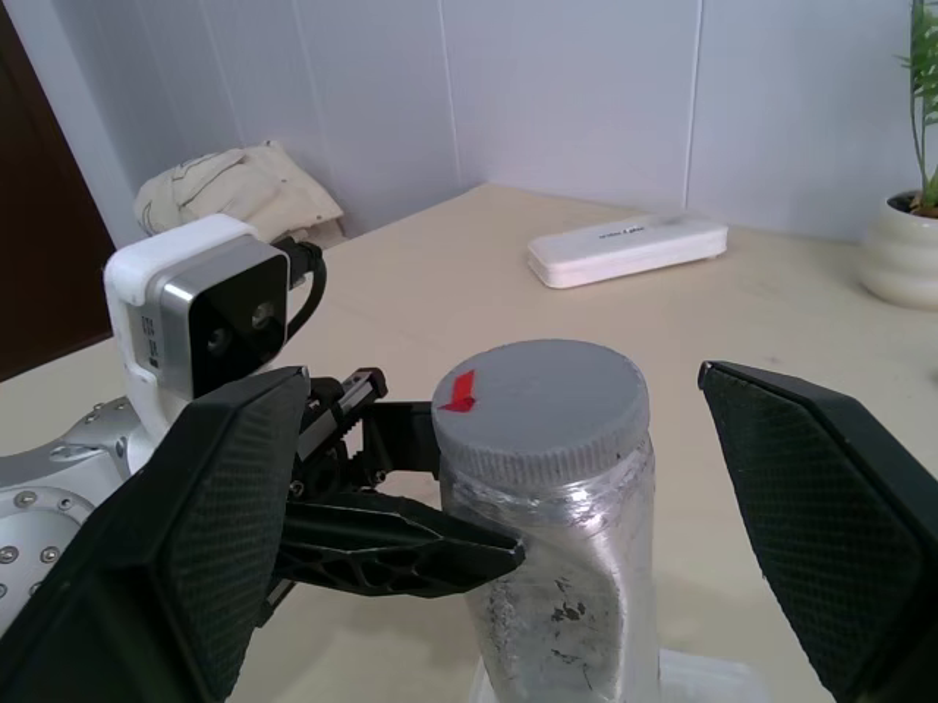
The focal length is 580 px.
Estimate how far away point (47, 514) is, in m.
0.18
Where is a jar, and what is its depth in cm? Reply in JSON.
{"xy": [548, 457], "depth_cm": 11.9}
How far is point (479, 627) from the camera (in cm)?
15.2
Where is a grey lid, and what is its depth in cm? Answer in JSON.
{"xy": [559, 413], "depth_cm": 12.8}
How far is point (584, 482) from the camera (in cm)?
12.2
